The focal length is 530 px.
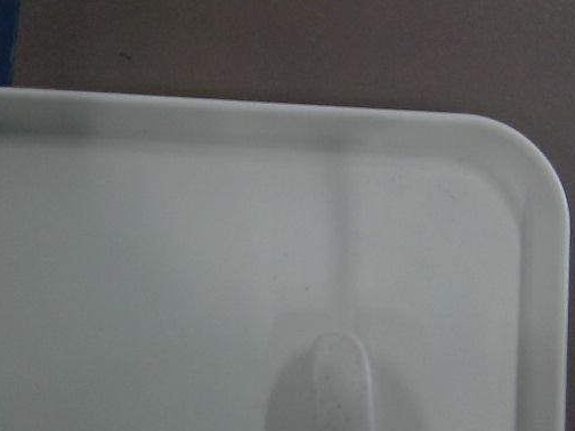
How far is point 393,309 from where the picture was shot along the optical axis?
16.7cm

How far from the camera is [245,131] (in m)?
0.168

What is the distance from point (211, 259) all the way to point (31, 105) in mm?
71

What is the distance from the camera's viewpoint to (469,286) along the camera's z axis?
168 mm

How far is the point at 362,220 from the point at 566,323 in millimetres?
71

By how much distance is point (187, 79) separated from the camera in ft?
0.573

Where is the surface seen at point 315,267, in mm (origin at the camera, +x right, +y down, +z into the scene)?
(9, 17, 168)

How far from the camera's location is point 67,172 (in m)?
0.170

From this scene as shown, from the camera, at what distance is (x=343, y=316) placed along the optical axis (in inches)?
6.57

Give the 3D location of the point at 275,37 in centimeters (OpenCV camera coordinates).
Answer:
(-0.4, -5.8, 17.6)

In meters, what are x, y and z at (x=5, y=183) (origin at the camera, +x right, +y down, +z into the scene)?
(-0.089, -0.010, 0.170)

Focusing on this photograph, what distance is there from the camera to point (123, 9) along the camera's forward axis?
17.7 cm

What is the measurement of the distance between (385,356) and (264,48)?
0.107 m

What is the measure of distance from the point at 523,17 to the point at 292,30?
0.254 feet

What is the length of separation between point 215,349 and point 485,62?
0.422 ft

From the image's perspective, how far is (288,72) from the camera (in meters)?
0.175

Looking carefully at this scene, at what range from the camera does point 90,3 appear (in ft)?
0.580

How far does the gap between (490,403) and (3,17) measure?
199 mm
